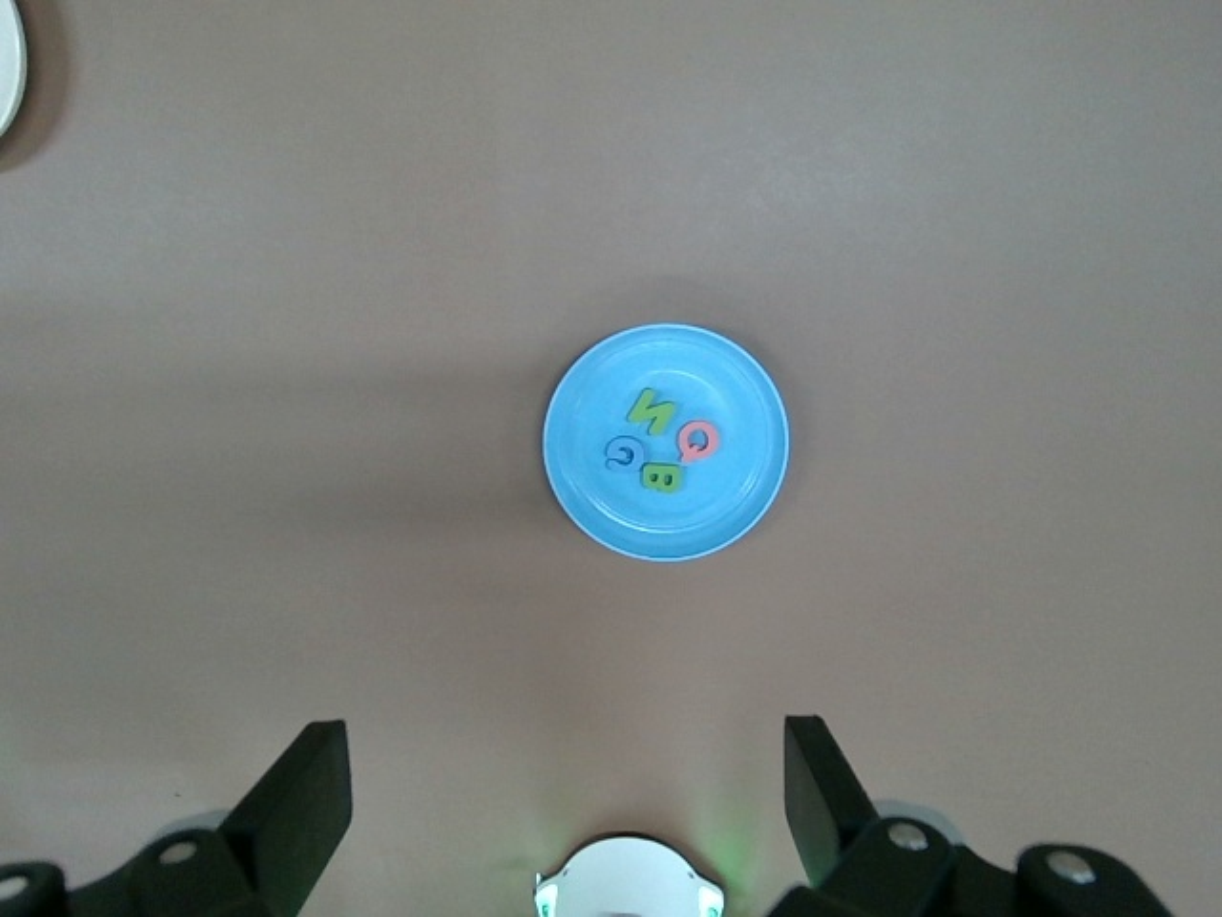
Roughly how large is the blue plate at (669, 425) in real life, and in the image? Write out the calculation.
Physical size ≈ 19.8 cm
Edge pixels: (543, 443), (787, 443)
Size in the image = 787 - 543 = 244 px
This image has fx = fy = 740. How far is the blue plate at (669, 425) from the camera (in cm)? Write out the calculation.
Depth = focal length * physical size / size in the image = 740 * 19.8 / 244 = 60.0 cm
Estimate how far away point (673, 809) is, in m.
0.72
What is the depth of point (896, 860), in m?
0.10
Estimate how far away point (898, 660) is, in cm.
66.5
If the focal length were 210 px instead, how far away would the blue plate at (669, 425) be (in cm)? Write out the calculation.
Depth = focal length * physical size / size in the image = 210 * 19.8 / 244 = 17.0 cm
